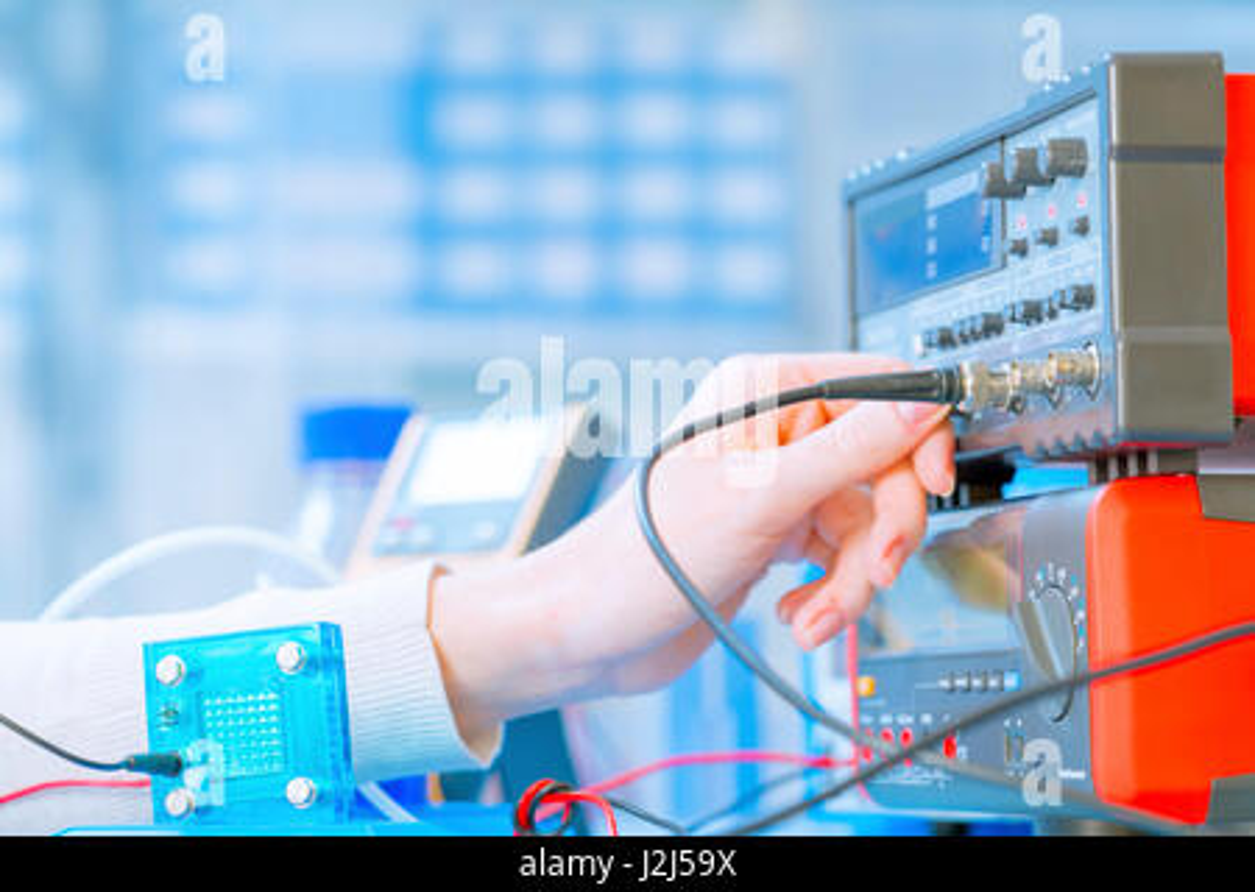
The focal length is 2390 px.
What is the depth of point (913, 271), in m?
0.81
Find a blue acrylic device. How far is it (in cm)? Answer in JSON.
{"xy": [252, 728], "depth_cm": 70.7}
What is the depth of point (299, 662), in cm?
69.7
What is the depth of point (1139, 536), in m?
0.69
